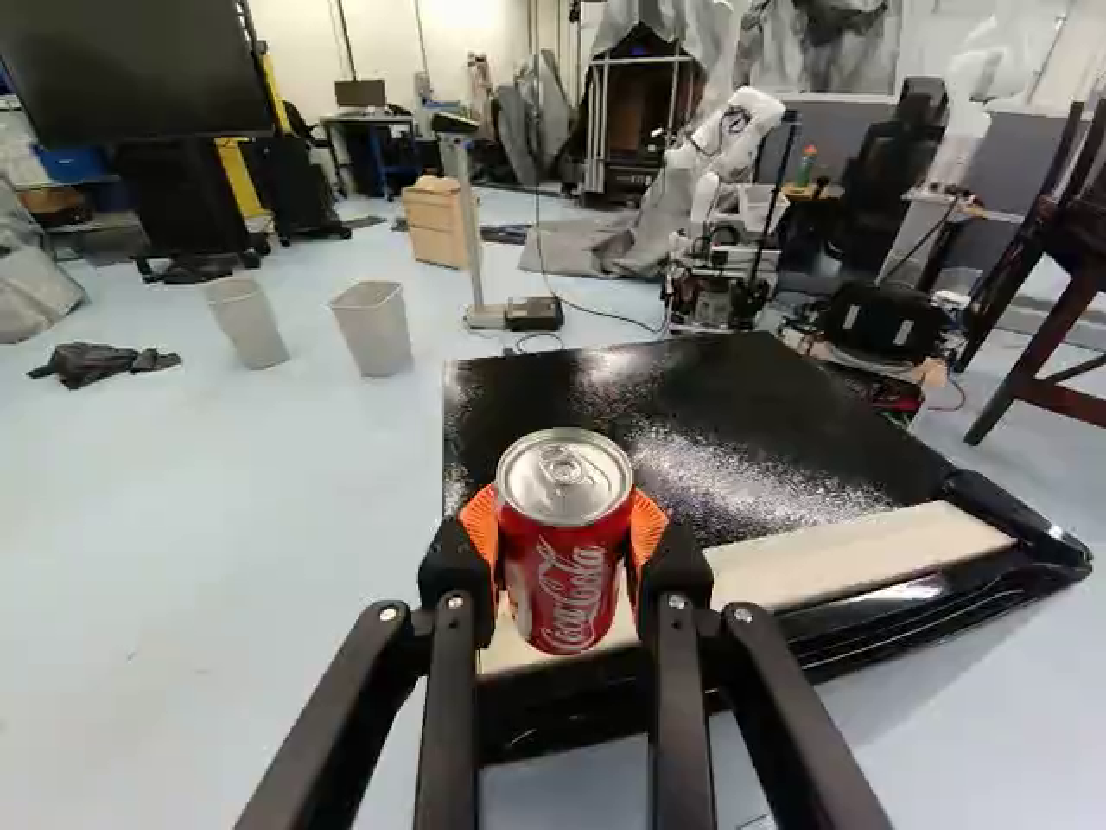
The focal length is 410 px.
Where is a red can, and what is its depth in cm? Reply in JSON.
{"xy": [562, 479], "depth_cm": 18.0}
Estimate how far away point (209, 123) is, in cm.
257.1
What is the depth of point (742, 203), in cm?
220.2
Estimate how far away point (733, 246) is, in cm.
215.2
